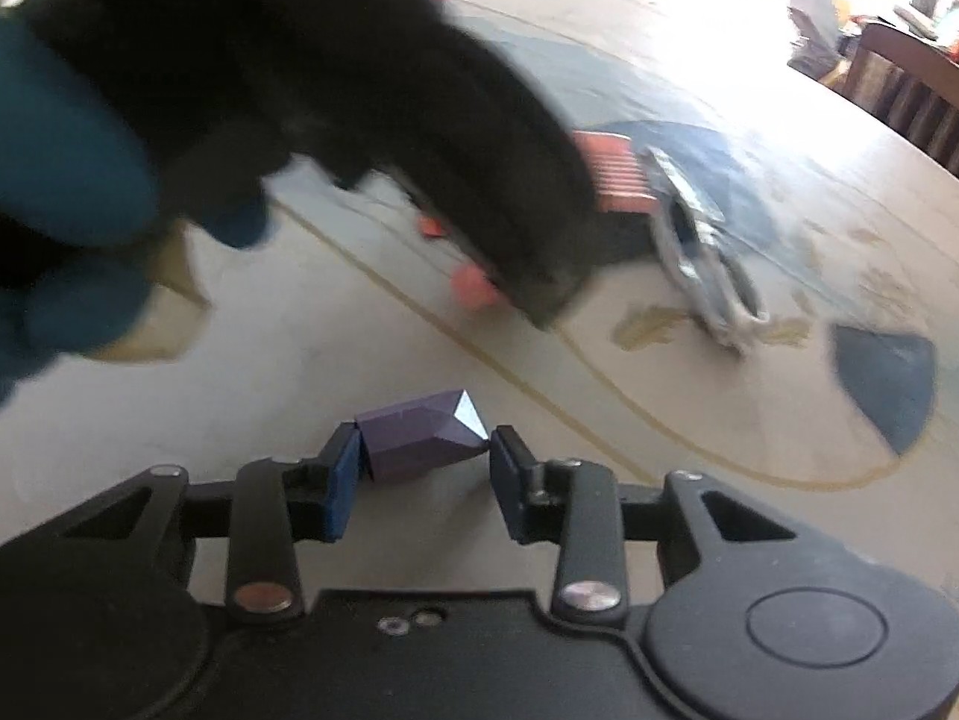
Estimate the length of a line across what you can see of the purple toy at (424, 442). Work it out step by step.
Actual size ≈ 1.9 cm
Opposite edges: (412, 399), (432, 469)
Size in pixels = √((432 − 412)² + (469 − 399)²) = 73 px
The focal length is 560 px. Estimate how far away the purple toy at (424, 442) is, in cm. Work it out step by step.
Depth = focal length × actual size / size in pixels = 560 × 1.9 / 73 = 14.6 cm
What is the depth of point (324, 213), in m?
0.257
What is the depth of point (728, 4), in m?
2.697
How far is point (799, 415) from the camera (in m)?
0.191
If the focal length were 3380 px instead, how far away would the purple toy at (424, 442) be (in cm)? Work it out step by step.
Depth = focal length × actual size / size in pixels = 3380 × 1.9 / 73 = 88.0 cm
